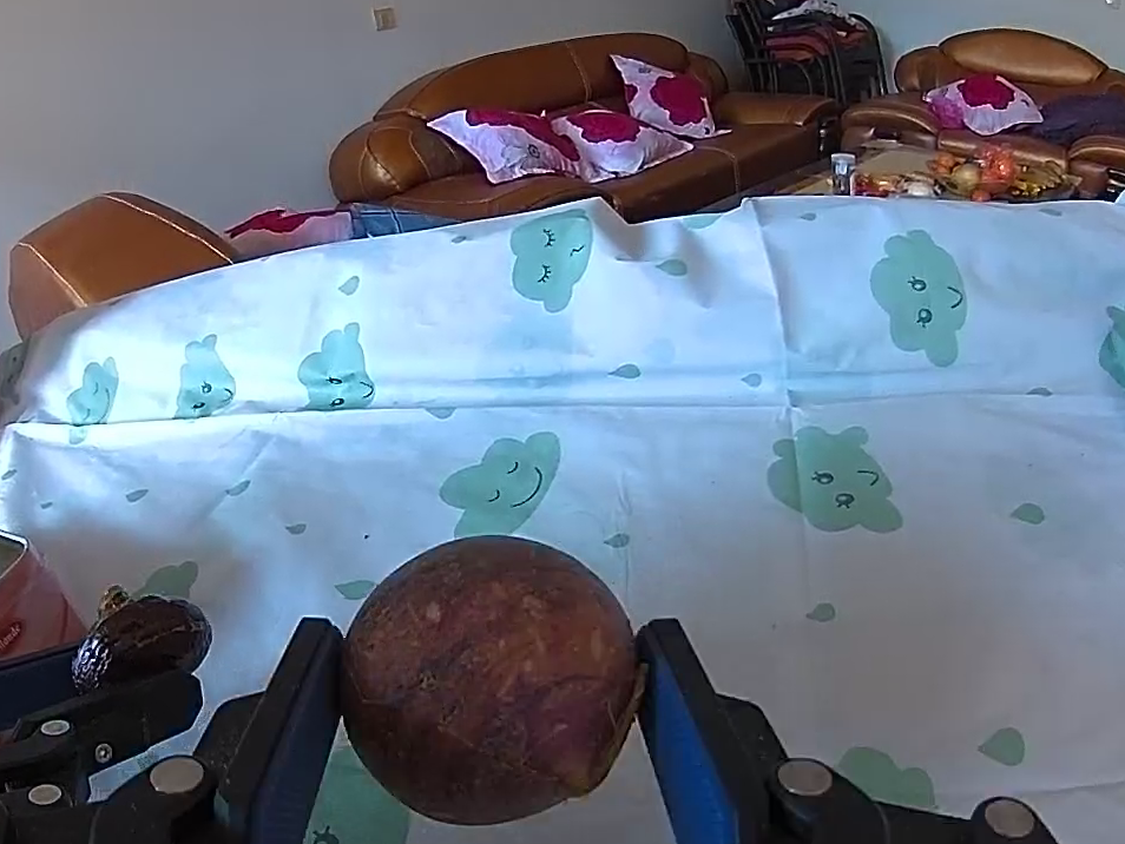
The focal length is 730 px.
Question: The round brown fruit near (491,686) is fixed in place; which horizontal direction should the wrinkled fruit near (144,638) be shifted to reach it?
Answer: right

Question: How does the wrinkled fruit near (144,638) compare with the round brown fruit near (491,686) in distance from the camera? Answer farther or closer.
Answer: farther

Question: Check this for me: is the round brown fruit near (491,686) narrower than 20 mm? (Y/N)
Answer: N

